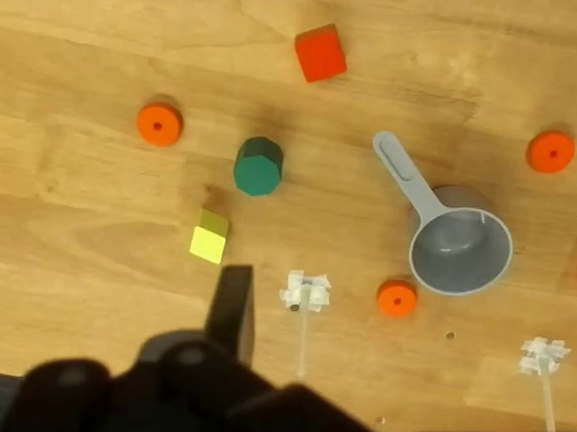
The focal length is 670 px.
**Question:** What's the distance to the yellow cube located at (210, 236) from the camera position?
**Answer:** 57.6 cm

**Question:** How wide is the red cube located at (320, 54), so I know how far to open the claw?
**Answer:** 3.5 cm

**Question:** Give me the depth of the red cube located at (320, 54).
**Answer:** 50.4 cm

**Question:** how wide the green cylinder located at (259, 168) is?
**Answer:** 3.8 cm

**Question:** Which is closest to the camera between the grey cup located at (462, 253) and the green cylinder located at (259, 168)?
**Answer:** the green cylinder

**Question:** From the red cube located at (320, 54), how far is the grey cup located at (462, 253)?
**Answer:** 23.4 cm

